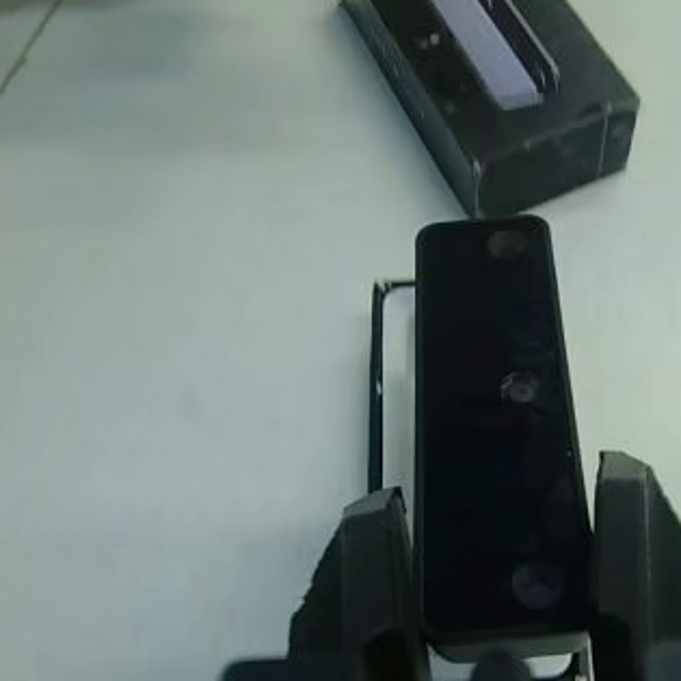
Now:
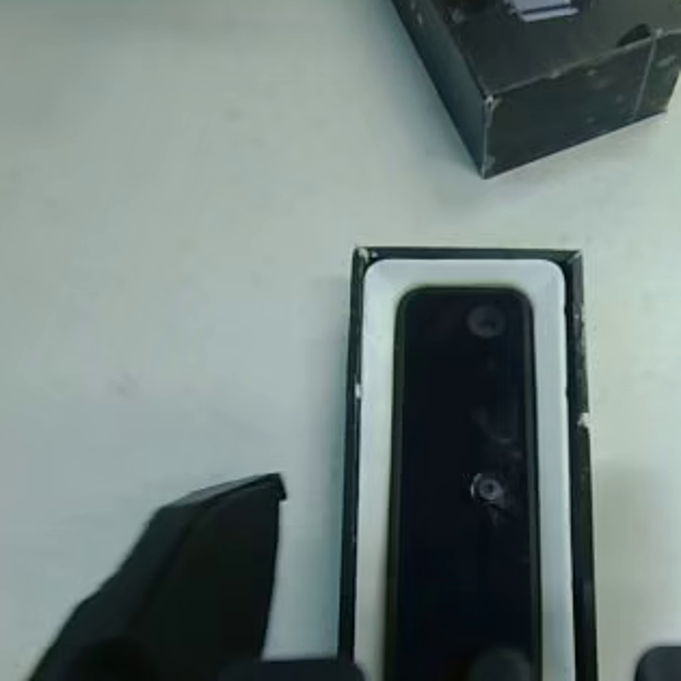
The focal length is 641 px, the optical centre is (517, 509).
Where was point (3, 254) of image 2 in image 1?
[92, 311]
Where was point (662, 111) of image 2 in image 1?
[621, 169]
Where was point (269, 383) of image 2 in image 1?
[307, 400]
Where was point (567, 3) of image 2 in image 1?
[535, 92]
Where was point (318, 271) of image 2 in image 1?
[344, 311]
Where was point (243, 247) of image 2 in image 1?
[285, 296]
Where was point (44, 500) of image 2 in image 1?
[124, 501]
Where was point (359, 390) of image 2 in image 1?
[381, 386]
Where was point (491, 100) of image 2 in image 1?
[478, 167]
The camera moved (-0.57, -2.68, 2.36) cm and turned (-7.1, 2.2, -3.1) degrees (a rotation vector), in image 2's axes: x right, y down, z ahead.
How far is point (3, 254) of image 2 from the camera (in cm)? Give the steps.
Same point in image 1: (92, 311)
Lens distortion: small
Corrected for the turn = (92, 311) rotated by (7.1, -2.2, 3.1) degrees = (47, 187)
Shift in y = 187 − 254 = -67 px
Pixels from centre = 187 − 509 = -322 px
Depth = (focal length × move down − pixels from centre × move ahead) / shift = (641 × (-2.68) − (-322) × 2.36) / (-67) = (-1717.88 − (-759.92)) / (-67) = -957.96 / (-67) = 14.3 cm
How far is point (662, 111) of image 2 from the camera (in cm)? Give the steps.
Same point in image 1: (621, 169)
Lens distortion: small
Corrected for the turn = (621, 169) rotated by (7.1, -2.2, 3.1) degrees = (625, 68)
Shift in y = 68 − 111 = -43 px
Pixels from centre = 68 − 509 = -441 px
Depth = (focal length × move down − pixels from centre × move ahead) / shift = (641 × (-2.68) − (-441) × 2.36) / (-43) = (-1717.88 − (-1040.76)) / (-43) = -677.12 / (-43) = 15.7 cm
